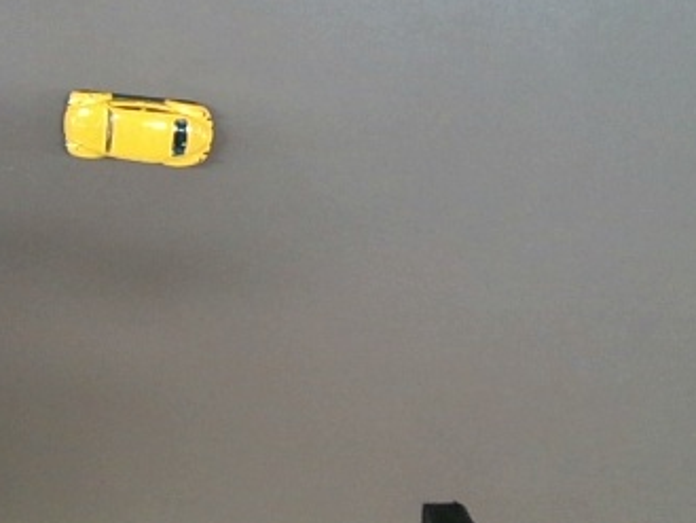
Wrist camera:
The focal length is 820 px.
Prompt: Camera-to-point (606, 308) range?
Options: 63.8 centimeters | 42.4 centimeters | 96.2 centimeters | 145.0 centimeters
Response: 63.8 centimeters

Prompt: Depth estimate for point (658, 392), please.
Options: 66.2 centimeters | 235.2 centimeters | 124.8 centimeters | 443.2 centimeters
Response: 66.2 centimeters

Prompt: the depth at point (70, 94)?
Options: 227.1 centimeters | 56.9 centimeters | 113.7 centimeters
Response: 56.9 centimeters

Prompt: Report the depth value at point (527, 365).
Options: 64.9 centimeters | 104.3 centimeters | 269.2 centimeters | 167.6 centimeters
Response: 64.9 centimeters

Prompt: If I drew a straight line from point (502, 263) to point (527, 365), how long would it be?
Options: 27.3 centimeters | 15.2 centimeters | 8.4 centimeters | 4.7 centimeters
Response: 8.4 centimeters

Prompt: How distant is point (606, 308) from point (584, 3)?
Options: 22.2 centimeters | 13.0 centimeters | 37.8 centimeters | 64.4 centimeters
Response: 22.2 centimeters

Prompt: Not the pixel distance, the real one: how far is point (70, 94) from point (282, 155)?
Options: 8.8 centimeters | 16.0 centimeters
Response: 16.0 centimeters

